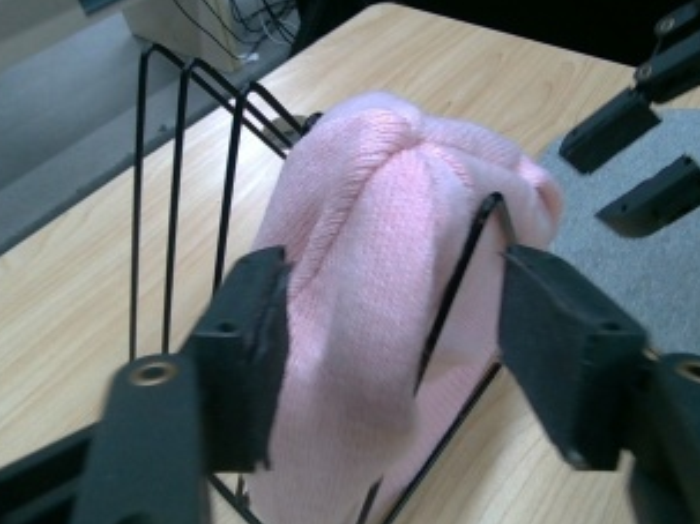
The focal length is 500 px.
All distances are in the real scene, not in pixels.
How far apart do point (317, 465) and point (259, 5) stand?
2.028 metres

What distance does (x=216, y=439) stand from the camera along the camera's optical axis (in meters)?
0.077

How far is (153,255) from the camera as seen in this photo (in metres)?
0.367

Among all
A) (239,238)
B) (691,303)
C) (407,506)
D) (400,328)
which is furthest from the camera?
(239,238)

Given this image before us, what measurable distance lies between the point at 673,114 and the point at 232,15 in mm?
1535

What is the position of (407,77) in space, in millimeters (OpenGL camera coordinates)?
(56, 180, -485)

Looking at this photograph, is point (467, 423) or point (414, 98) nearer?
point (467, 423)

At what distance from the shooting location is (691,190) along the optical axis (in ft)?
0.656

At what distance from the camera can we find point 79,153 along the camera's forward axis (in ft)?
4.677

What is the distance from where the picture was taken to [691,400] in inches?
2.34

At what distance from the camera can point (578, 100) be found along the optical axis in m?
0.440

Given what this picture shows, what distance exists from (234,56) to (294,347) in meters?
1.680

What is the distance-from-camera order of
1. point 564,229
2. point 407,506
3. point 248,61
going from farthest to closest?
point 248,61 > point 564,229 > point 407,506

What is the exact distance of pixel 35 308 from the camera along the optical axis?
0.346 m

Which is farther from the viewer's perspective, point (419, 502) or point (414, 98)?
point (414, 98)

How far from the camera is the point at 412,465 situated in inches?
9.72

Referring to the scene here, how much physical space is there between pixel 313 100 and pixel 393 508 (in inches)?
14.16

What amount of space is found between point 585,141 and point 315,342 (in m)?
0.179

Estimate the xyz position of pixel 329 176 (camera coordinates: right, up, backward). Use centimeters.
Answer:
(-0.5, 2.1, -12.5)

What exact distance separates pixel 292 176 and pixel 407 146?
3.4 centimetres

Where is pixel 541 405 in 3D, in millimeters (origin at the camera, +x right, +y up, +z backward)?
(32, -24, -84)

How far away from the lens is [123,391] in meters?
0.064

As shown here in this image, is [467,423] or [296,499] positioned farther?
[467,423]
